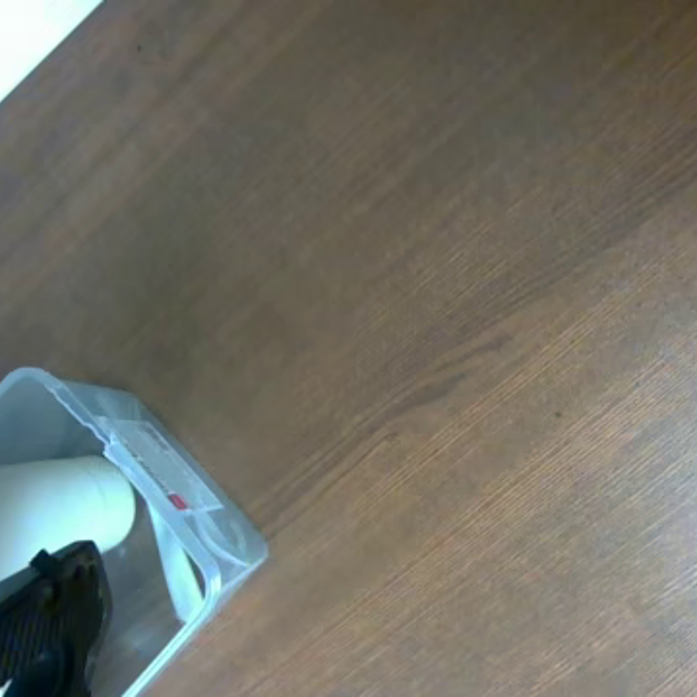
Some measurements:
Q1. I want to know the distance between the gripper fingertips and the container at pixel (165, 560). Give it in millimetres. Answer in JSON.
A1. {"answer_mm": 395}

